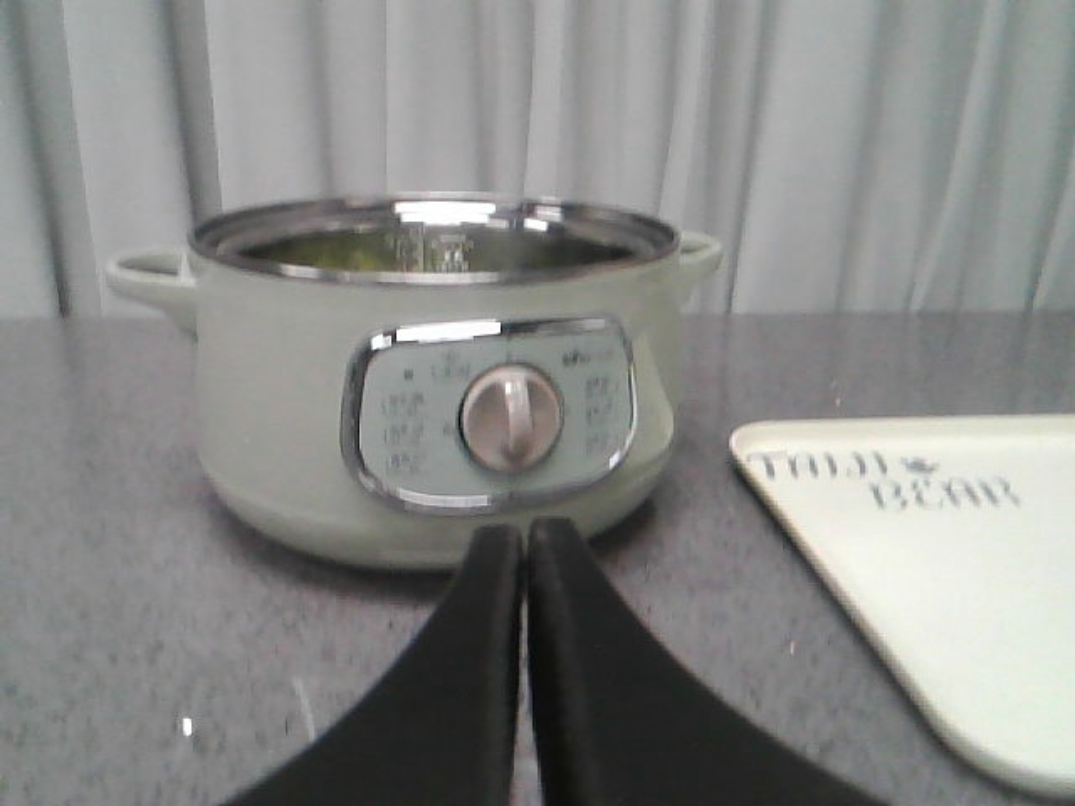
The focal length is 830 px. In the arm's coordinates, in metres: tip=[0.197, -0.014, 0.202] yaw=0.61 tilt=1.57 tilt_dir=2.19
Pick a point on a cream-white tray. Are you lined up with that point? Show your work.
Cream-white tray: pixel (934, 521)
Spot straight below the gripper: below the image
Gap right in the image ≈ 0.212 m
Gap up in the image ≈ 0.253 m
Image right, in the arm's axes = (cos(yaw), sin(yaw)) = (cos(0.61), sin(0.61)) = (0.820, 0.573)
Image up, in the arm's axes = (-sin(yaw), cos(yaw)) = (-0.573, 0.820)
Move = gap right × image right + gap up × image up = 0.212 × (0.820, 0.573) + 0.253 × (-0.573, 0.820) = (0.029, 0.329) m
Target = tip + move = (0.197, -0.014) + (0.029, 0.329) = (0.226, 0.315) m
Length of the move = √(0.029² + 0.329²) = 0.330 m
Lined up (within 0.02 m)? 0.330 ≥ 0.02, so no
